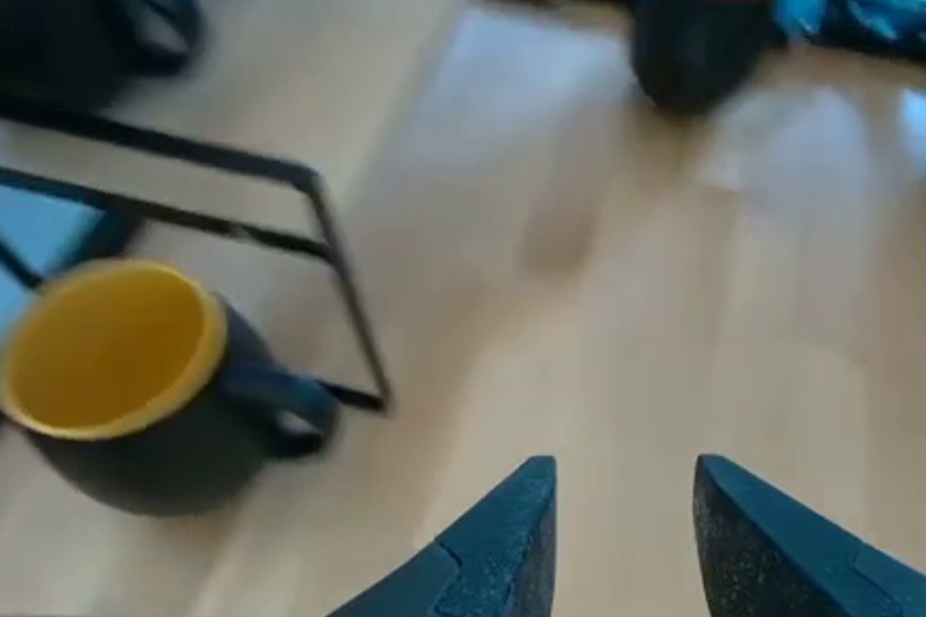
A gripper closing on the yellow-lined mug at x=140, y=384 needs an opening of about 119 mm.
